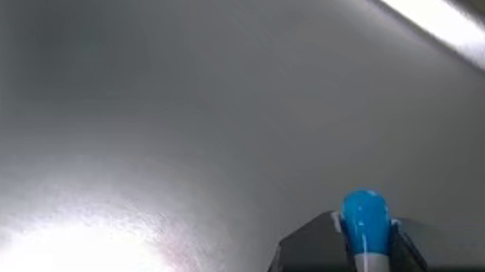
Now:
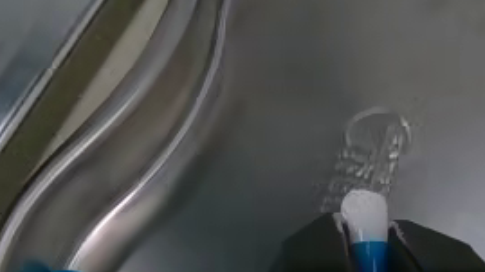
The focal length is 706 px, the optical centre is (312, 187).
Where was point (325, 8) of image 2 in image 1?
out of view
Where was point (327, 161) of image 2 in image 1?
out of view
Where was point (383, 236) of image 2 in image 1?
on the gripper
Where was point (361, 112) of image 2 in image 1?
out of view
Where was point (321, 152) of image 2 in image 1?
out of view
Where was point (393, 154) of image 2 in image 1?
out of view
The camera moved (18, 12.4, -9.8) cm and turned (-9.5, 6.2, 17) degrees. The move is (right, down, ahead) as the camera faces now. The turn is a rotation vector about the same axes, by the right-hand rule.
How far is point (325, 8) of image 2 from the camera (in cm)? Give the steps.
In image 1: out of view, so can't triangulate
Estimated depth ≈ 17.9 cm
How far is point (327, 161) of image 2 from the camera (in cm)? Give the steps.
In image 1: out of view, so can't triangulate
Estimated depth ≈ 16.4 cm
